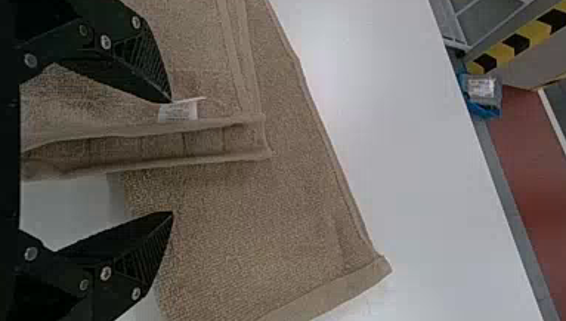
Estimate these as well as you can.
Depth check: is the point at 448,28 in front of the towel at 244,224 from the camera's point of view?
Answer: no
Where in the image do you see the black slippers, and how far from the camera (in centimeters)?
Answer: no black slippers in view
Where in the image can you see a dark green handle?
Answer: no dark green handle in view
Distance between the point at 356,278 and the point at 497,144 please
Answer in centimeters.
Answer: 209.0 cm
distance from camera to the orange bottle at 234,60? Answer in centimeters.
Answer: not found
